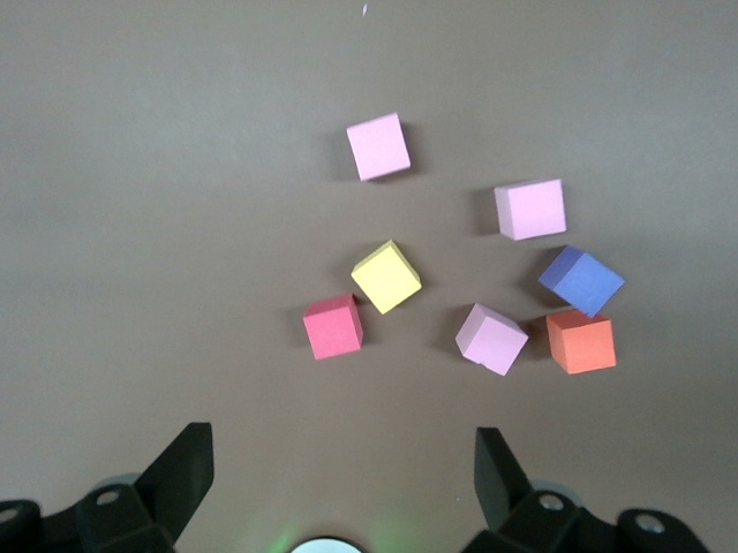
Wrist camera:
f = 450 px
With the camera held level facing south, which way from centre lies the orange cube at column 582, row 346, west or east?
West
If the arm on the image's left takes whichever of the two is further left, which does it take, the purple block at column 490, row 340 or the pink block at column 377, row 143?
The pink block
If the pink block at column 377, row 143 and the orange cube at column 582, row 346 were swept rightward together in the camera's view, which of the orange cube at column 582, row 346 or the pink block at column 377, row 143 would be at the back, liable to be bumped from behind?
The pink block
